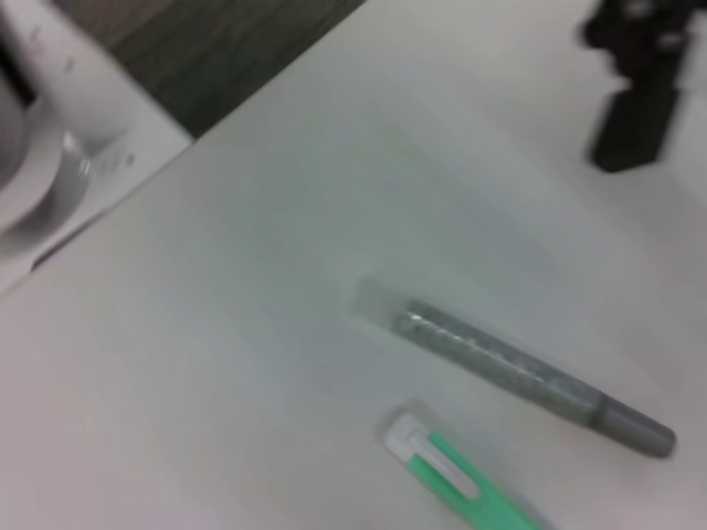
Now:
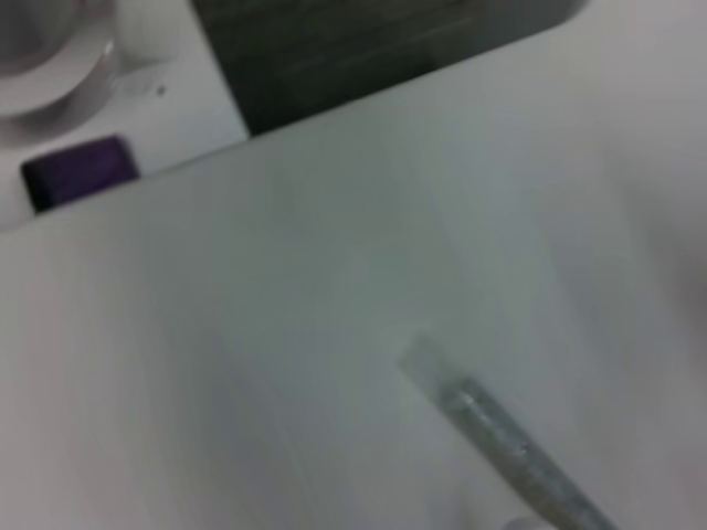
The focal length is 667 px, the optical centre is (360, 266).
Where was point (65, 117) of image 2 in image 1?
[54, 214]
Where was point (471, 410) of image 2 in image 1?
[422, 326]
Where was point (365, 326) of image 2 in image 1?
[310, 287]
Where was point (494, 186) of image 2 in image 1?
[384, 132]
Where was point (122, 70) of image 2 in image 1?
[88, 154]
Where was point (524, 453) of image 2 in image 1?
[477, 343]
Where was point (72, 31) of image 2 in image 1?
[30, 137]
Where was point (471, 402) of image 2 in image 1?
[419, 319]
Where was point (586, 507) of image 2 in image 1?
[547, 370]
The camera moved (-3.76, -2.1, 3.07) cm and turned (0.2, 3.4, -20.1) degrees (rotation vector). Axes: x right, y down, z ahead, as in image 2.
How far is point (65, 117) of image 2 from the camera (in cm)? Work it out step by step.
Same point in image 1: (54, 214)
Lens distortion: small
Without the rotation = (54, 214) rotated by (-0.2, -3.4, 20.1) degrees = (43, 103)
Parallax in x = 43 - 65 = -22 px
Pixels from centre = 43 - 360 = -317 px
Depth = (focal length * move right - pixels from centre * move ahead) / parallax = (667 * (-3.76) - (-317) * 3.07) / (-22) = (-2507.92 - (-973.19)) / (-22) = -1534.73 / (-22) = 69.8 cm
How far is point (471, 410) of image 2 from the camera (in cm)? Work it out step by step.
Same point in image 1: (422, 326)
Lens distortion: small
Without the rotation = (422, 326) rotated by (-0.2, -3.4, 20.1) degrees = (358, 339)
Parallax in x = 358 - 471 = -113 px
Pixels from centre = 358 - 360 = -2 px
Depth = (focal length * move right - pixels from centre * move ahead) / parallax = (667 * (-3.76) - (-2) * 3.07) / (-113) = (-2507.92 - (-6.14)) / (-113) = -2501.78 / (-113) = 22.1 cm
